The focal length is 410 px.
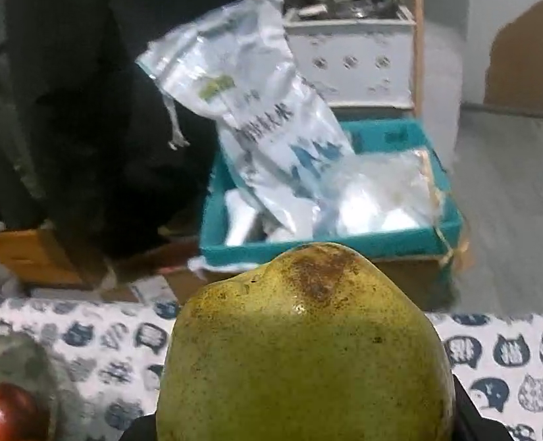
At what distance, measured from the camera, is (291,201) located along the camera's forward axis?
1.896ft

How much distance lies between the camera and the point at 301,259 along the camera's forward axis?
88 mm

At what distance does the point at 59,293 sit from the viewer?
99.4 cm

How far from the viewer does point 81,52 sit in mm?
507

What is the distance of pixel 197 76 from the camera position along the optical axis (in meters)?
0.498

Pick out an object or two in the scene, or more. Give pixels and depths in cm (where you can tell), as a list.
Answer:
- green pear (305,412): 6.8 cm
- red apple (12,412): 31.1 cm
- grey plate (22,359): 42.4 cm
- teal box (334,241)

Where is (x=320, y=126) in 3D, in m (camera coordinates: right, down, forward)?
(0.075, -0.151, 0.632)

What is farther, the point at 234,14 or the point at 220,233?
the point at 220,233

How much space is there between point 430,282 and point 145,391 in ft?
1.346

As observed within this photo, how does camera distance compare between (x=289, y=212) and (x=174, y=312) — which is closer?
(x=174, y=312)

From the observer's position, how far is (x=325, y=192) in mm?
561

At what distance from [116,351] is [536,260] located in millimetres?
950

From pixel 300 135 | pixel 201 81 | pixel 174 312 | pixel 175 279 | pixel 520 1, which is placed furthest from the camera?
pixel 520 1

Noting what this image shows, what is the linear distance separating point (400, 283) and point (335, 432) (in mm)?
521

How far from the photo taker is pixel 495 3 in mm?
1167

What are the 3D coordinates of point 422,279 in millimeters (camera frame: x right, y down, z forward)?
(213, 80, 543)

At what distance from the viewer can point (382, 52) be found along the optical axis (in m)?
0.637

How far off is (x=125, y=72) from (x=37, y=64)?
0.141 meters
